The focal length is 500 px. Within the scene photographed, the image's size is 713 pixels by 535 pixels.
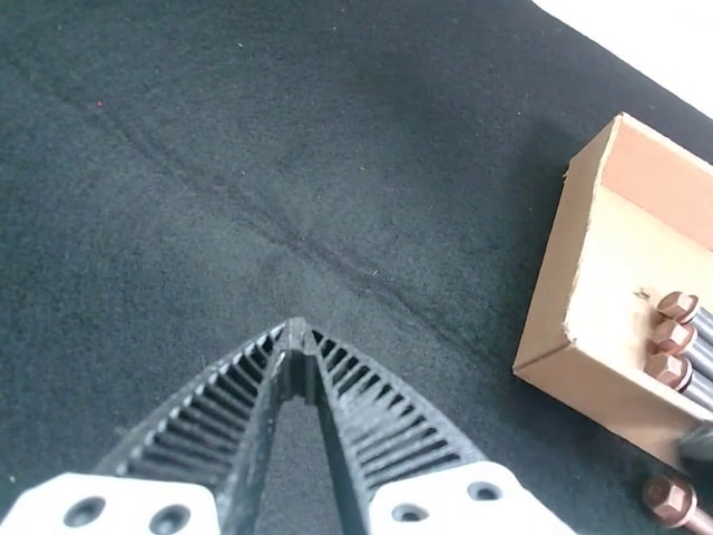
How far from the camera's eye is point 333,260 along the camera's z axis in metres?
0.316

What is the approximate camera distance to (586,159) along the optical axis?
395mm

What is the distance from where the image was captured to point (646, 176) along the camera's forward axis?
1.372 feet

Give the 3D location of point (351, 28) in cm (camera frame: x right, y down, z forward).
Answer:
(-0.6, -20.4, 43.7)

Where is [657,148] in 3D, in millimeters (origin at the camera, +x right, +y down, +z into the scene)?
(236, -91, 398)

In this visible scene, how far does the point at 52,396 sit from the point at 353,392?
19.0cm

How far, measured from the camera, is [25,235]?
0.269 meters

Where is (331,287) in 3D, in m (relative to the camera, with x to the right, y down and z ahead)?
(-0.017, 0.014, 0.306)

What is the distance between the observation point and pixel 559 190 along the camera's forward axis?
16.43 inches

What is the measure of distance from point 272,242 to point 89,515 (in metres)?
0.242

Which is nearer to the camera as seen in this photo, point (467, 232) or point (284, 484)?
point (284, 484)

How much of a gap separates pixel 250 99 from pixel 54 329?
19.9 cm

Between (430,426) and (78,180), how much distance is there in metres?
0.276

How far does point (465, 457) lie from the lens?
87 millimetres

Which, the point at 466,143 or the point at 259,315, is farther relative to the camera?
the point at 466,143

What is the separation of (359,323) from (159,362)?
0.111 meters

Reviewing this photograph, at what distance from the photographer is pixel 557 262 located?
0.337m

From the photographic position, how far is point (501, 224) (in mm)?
378

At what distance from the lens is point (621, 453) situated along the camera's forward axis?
0.311 metres

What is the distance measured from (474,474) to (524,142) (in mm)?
398
